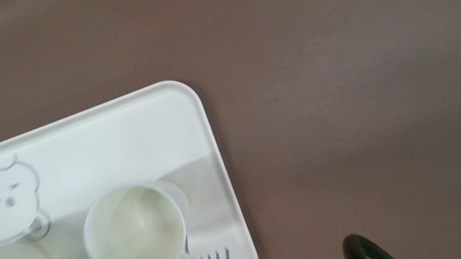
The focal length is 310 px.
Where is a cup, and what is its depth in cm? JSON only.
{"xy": [135, 229], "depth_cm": 30.7}
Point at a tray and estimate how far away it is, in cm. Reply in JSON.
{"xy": [98, 144], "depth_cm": 30.4}
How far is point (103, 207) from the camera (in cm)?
28.8
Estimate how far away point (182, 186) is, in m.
0.306
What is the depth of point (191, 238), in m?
0.308
